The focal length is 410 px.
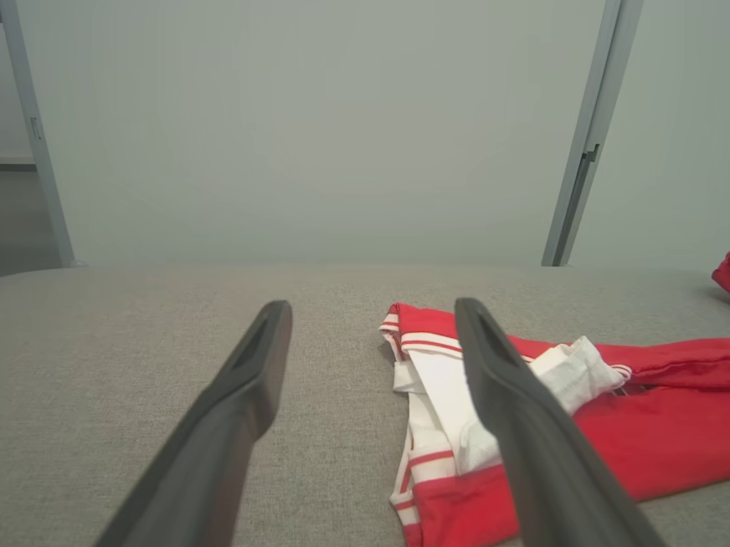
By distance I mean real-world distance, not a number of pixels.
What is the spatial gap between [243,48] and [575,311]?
2.122 ft

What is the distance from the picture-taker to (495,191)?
0.827 m

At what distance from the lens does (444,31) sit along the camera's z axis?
0.701 metres

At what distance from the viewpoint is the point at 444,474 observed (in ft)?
0.716

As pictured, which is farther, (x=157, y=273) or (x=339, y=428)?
(x=157, y=273)

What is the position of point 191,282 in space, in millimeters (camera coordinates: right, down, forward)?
(-191, 10, 458)

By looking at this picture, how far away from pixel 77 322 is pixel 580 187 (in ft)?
2.925

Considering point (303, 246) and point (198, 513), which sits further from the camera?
point (303, 246)

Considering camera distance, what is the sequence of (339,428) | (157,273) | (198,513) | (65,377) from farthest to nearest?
1. (157,273)
2. (65,377)
3. (339,428)
4. (198,513)

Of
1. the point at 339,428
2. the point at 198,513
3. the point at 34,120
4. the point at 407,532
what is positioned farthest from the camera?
the point at 34,120

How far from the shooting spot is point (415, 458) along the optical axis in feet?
0.737

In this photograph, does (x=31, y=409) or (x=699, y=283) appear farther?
(x=699, y=283)

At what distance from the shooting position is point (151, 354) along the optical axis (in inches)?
13.25

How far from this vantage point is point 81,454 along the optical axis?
9.74 inches

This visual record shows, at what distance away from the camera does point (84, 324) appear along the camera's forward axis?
14.68 inches

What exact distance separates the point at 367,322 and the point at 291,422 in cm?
13.7

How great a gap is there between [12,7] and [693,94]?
48.05 inches

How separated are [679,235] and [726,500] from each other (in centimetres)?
87.9

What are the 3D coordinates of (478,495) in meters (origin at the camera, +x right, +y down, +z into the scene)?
(0.062, 0.123, 0.220)

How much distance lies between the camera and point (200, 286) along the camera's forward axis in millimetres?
451

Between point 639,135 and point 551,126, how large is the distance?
0.201m

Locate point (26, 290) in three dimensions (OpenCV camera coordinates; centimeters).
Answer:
(-35.5, 1.8, 43.1)

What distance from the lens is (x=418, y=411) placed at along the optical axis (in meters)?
0.271
